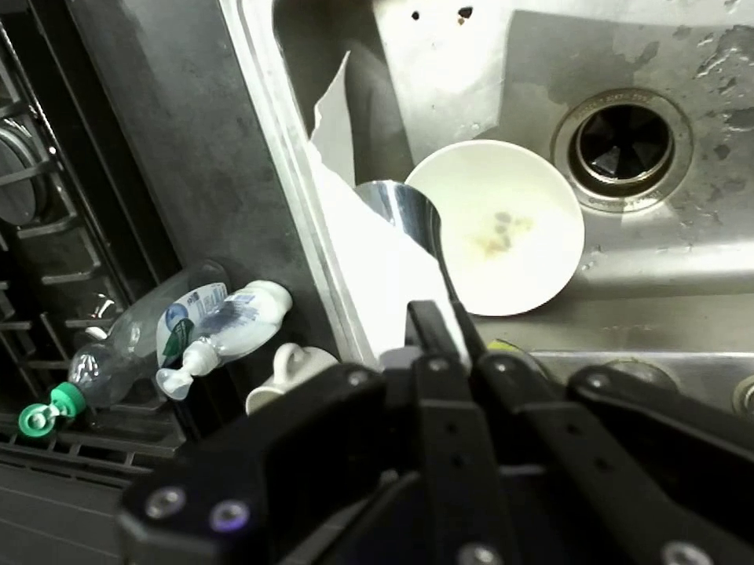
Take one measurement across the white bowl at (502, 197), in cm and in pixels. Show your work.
Real span ≈ 17.0 cm
Opposite edges: (468, 141), (543, 303)
Span in the image = √((543 - 468)² + (303 - 141)²) = 179 px
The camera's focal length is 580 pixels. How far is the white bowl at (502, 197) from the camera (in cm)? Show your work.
Distance from the camera = focal length · real span / span in the image = 580 · 17.0 / 179 = 55.1 cm
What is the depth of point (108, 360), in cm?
52.5
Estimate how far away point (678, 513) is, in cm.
7.6
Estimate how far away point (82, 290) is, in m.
0.66
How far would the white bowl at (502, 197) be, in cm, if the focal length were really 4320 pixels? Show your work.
Distance from the camera = focal length · real span / span in the image = 4320 · 17.0 / 179 = 410.3 cm
